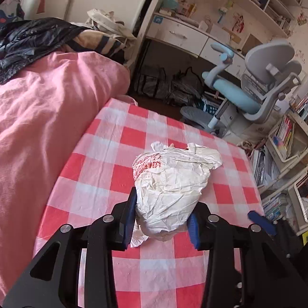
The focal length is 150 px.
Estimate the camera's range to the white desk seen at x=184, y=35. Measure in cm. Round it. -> 75
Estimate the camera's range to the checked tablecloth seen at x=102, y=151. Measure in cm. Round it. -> 27
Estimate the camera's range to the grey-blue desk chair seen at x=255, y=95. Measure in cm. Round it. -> 60
